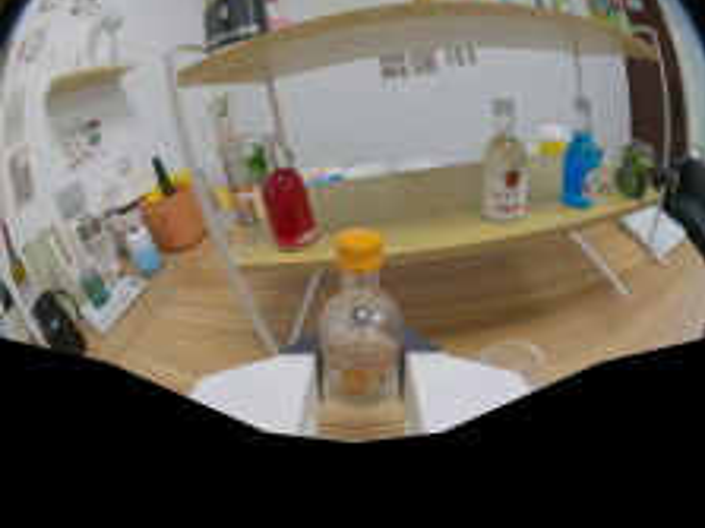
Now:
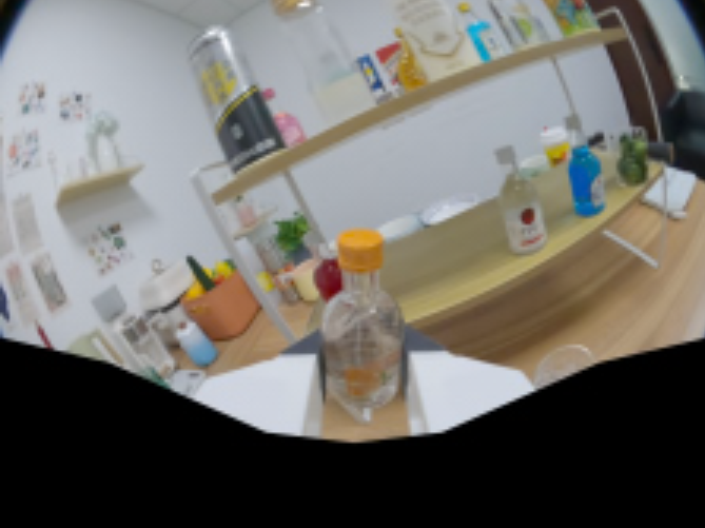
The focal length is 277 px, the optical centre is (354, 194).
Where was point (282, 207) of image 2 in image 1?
[262, 129]
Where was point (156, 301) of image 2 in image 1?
[115, 202]
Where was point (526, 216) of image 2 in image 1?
[509, 178]
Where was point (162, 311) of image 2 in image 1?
[119, 212]
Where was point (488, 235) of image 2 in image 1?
[462, 194]
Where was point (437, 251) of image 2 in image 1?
[404, 196]
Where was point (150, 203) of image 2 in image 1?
[133, 103]
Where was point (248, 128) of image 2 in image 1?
[236, 10]
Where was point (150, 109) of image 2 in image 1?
[157, 11]
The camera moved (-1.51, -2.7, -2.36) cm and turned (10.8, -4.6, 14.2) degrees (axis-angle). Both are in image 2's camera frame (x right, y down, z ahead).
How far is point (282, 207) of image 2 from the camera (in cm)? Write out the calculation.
Same point in image 1: (262, 129)
Lens distortion: small
Corrected for the turn = (262, 129) rotated by (-10.8, 4.6, -14.2) degrees = (281, 203)
Disparity in y = 203 - 207 = -4 px, too small to triangulate
Depth by eye ≈ 220.8 cm
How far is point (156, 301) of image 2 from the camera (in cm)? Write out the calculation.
Same point in image 1: (115, 202)
Lens distortion: too large to triangulate
Depth by eye ≈ 60.9 cm
